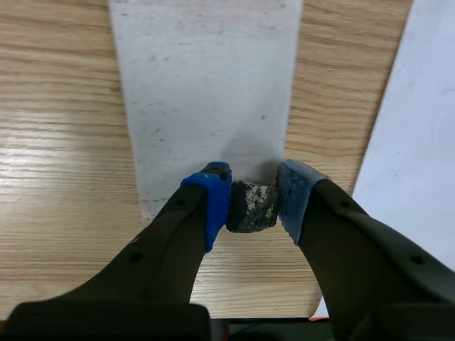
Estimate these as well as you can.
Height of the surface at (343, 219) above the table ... 4 cm
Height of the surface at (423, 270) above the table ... 7 cm
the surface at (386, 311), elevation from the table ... 8 cm
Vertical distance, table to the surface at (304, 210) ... 2 cm
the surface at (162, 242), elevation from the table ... 5 cm
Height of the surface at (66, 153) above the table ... 0 cm
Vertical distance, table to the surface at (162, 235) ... 5 cm
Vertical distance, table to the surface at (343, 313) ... 6 cm
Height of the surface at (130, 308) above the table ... 8 cm
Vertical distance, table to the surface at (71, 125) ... 0 cm
